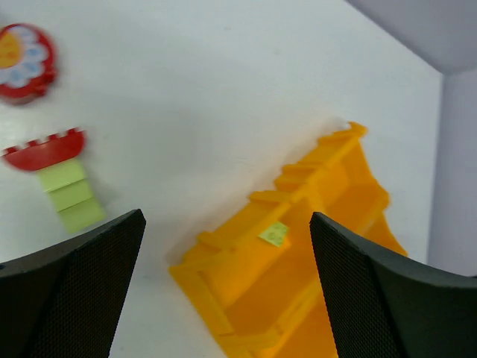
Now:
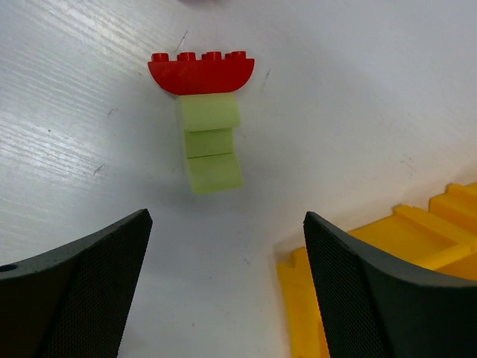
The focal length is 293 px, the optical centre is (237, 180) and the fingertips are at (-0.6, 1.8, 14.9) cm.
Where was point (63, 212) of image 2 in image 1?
out of view
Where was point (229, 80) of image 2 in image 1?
[68, 149]
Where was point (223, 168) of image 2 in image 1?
[87, 210]
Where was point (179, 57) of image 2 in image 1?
[27, 145]
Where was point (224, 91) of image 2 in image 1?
[68, 158]
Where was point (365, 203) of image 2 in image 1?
[225, 200]
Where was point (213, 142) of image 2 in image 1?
[74, 194]
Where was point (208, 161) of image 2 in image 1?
[75, 209]
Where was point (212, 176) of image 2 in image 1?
[80, 219]
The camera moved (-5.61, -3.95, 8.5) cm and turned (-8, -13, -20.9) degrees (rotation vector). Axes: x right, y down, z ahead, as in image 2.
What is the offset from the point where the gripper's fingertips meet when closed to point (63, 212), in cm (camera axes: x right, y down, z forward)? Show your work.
Match in image 1: out of view, so can't triangulate
Depth ≈ 20.3 cm
Right of the camera = (x - centre x) · depth / focal length = (63 - 237) · 20.3 / 293 = -12.1 cm
Down from the camera = (y - centre y) · depth / focal length = (212 - 180) · 20.3 / 293 = 2.2 cm
Offset = (right, down, depth) - fingertips = (-12.1, 2.2, 20.3) - (-0.6, 1.8, 14.9) = (-11.5, 0.4, 5.4) cm
Would closing now pinch that exact spot? no
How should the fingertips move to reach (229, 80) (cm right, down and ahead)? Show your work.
Match in image 1: (68, 149)
Lens distortion: small
With the camera's turn undone = (68, 149) rotated by (8, 13, 20.9) degrees = (169, 68)
Shift in x = 169 - 229 = -60 px
Pixels from centre = 169 - 237 = -68 px
Depth = (focal length · move right - pixels from centre · move ahead) / shift = (293 · (-5.61) - (-68) · 8.5) / (-60) = (-1643.73 - (-578)) / (-60) = -1065.73 / (-60) = 17.8 cm
Right of the camera = (x - centre x) · depth / focal length = (229 - 237) · 17.8 / 293 = -0.5 cm
Down from the camera = (y - centre y) · depth / focal length = (80 - 180) · 17.8 / 293 = -6.1 cm
Offset = (right, down, depth) - fingertips = (-0.5, -6.1, 17.8) - (-0.6, 1.8, 14.9) = (0.1, -7.9, 2.9) cm
Would closing now pinch that exact spot? no
